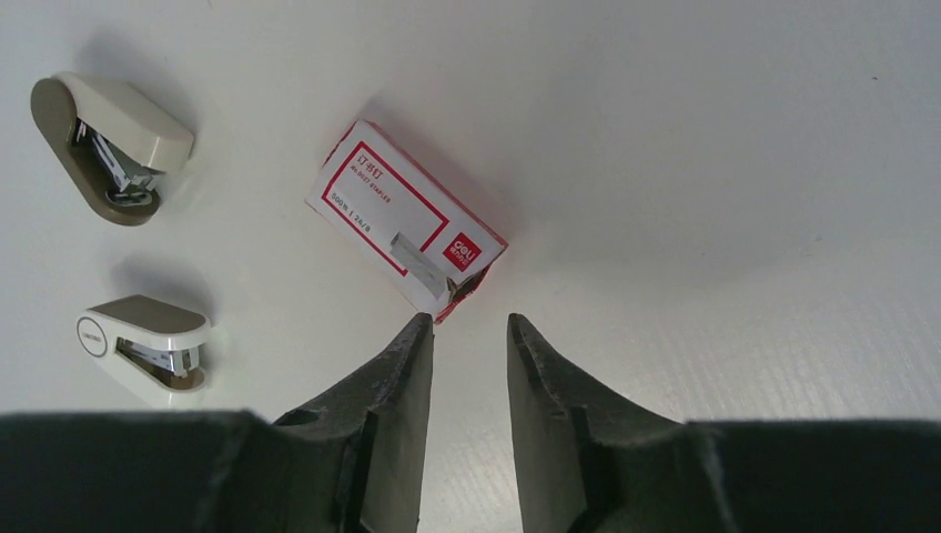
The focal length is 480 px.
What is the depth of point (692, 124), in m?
0.14
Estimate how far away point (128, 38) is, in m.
0.21
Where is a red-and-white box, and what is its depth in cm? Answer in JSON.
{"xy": [390, 208], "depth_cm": 16.7}
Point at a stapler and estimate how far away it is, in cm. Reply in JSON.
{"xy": [119, 143], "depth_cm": 19.6}
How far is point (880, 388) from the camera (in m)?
0.14
